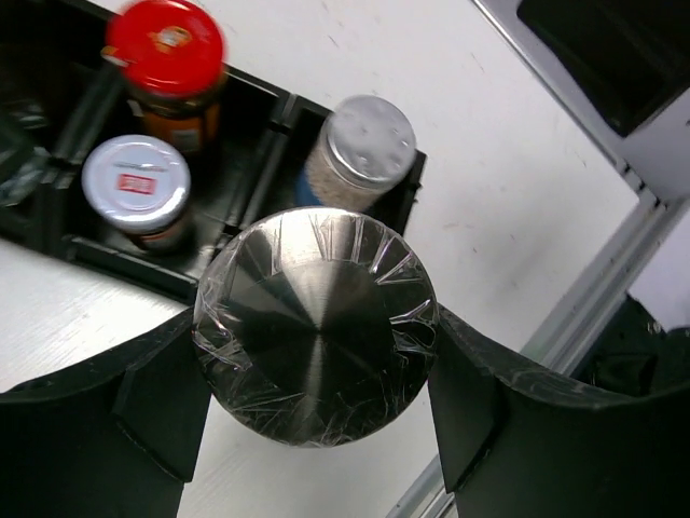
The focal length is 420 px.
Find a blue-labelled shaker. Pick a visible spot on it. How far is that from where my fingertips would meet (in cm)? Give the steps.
Where the fingertips would meet: pixel (321, 310), depth: about 14.9 cm
Blue-labelled shaker: pixel (361, 151), depth: about 25.2 cm
Forward = object depth - fingertip depth = 25.2 - 14.9 = 10.3 cm
Right of the fingertips: about 2.0 cm
Down from the fingertips: about -8.3 cm
Straight-line distance = sqrt(forward^2 + right^2 + down^2) = sqrt(10.3^2 + 2.0^2 + (-8.3)^2) = 13.4 cm
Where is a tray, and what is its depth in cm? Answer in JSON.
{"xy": [108, 259], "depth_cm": 30.4}
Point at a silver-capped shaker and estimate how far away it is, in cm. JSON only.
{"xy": [313, 324], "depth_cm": 10.8}
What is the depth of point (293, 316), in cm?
10.8
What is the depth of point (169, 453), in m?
0.100
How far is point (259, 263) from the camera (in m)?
0.111
